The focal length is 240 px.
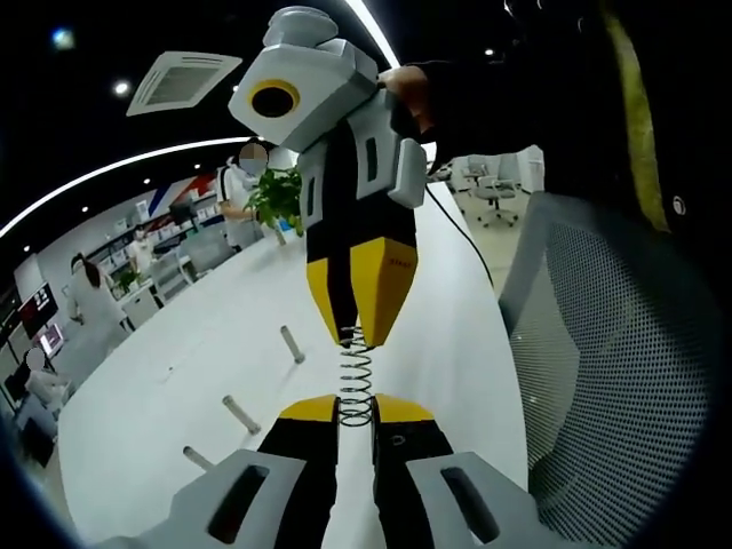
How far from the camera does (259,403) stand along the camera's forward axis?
26.2cm

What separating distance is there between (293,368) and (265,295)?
315 mm

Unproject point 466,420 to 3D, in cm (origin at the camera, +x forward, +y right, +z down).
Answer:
(17.9, 9.6, 12.3)

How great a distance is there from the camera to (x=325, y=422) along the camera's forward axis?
0.255 ft

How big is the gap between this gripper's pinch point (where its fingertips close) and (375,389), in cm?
14.2

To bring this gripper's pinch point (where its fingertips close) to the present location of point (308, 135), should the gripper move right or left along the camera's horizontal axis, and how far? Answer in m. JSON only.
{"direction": "left", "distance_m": 0.035}

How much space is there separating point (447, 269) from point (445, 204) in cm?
64.6

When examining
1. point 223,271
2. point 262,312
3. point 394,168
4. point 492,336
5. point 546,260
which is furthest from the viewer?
point 223,271

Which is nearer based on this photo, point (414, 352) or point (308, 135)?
point (308, 135)

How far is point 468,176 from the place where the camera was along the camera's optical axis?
4.161m

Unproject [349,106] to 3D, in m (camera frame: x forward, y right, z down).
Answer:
(0.106, -0.006, -0.097)

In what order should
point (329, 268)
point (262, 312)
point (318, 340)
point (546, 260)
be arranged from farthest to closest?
1. point (262, 312)
2. point (318, 340)
3. point (546, 260)
4. point (329, 268)

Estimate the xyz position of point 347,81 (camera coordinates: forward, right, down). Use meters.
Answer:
(0.088, -0.006, -0.100)

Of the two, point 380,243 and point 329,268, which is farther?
point 329,268

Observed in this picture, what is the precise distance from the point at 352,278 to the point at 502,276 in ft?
6.692

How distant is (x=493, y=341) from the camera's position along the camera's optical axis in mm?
251

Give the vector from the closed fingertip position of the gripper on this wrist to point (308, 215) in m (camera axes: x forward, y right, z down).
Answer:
(0.025, -0.035, -0.100)

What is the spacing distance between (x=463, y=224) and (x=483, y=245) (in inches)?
79.99

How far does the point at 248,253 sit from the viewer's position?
118.0 cm

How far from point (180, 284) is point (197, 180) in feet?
12.717

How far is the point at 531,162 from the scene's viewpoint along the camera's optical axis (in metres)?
3.069

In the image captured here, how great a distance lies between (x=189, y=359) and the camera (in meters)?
0.392

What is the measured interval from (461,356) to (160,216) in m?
6.068

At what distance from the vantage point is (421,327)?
1.037ft

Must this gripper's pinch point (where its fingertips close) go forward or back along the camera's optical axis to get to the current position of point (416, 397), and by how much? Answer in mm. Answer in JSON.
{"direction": "forward", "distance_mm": 106}

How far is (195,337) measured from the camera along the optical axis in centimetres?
47.3
